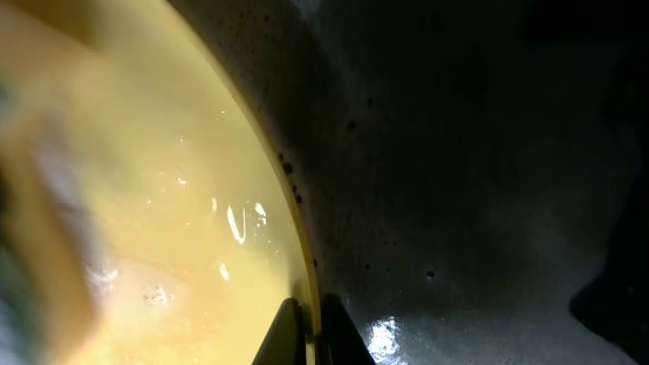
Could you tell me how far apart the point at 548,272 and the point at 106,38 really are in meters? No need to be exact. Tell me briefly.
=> Around 0.12m, point to point.
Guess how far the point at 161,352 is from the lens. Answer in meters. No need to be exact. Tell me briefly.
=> 0.11m, roughly.
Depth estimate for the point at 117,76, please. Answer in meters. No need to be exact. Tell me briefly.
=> I'd estimate 0.09m.
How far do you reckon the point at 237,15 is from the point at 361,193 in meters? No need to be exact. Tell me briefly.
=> About 0.05m, straight-line.
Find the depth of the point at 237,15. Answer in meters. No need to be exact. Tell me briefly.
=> About 0.08m from the camera.
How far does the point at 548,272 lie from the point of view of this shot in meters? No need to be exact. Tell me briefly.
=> Roughly 0.09m from the viewpoint.
